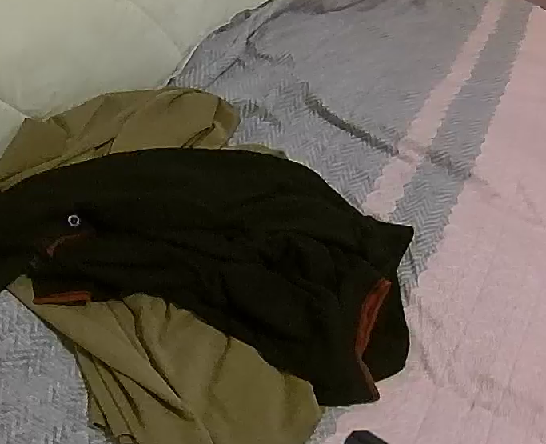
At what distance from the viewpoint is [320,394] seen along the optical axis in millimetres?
471

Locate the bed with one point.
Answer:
(523,281)

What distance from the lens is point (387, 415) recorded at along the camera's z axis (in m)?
0.467

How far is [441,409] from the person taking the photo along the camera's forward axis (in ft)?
1.565

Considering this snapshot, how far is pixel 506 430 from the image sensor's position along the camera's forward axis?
47.0 cm

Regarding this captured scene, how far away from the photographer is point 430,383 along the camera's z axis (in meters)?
0.492
